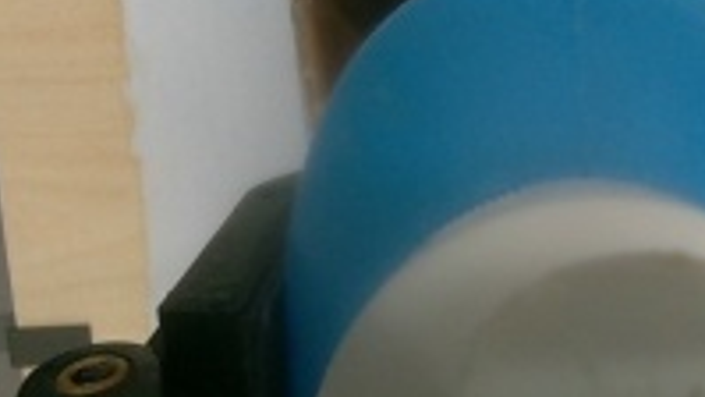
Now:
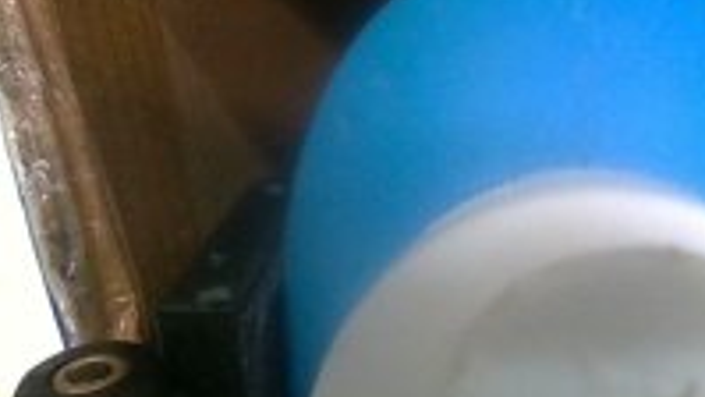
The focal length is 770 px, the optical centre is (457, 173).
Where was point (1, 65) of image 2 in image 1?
[307, 98]
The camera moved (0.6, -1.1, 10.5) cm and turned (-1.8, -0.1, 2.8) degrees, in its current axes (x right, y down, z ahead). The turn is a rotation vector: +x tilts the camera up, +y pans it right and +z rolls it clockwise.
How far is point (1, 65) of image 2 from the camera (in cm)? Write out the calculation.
Match in image 1: (307, 98)
Lens distortion: small
With the camera's turn undone = (307, 98) rotated by (1.8, 0.1, -2.8) degrees = (304, 81)
Disparity in x = 304 - 1 = 303 px
Pixels from centre = 304 - 457 = -153 px
Depth = (focal length * move right - pixels from centre * move ahead) / disparity = (770 * 0.6 - (-153) * 10.5) / 303 = (462 - (-1606.5)) / 303 = 2068.5 / 303 = 6.8 cm
